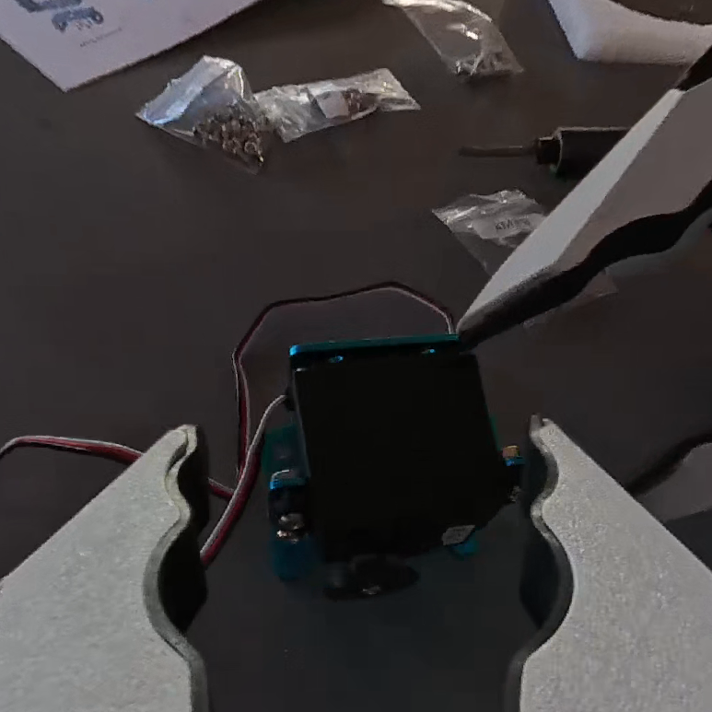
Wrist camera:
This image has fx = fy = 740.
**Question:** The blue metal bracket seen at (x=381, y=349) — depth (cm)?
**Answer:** 16.7 cm

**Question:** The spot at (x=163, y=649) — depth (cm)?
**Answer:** 7.9 cm

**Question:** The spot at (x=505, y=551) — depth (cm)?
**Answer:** 20.2 cm

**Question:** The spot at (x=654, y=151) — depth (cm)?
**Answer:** 15.8 cm

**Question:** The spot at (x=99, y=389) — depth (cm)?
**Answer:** 23.2 cm

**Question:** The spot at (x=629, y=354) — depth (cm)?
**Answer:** 25.6 cm

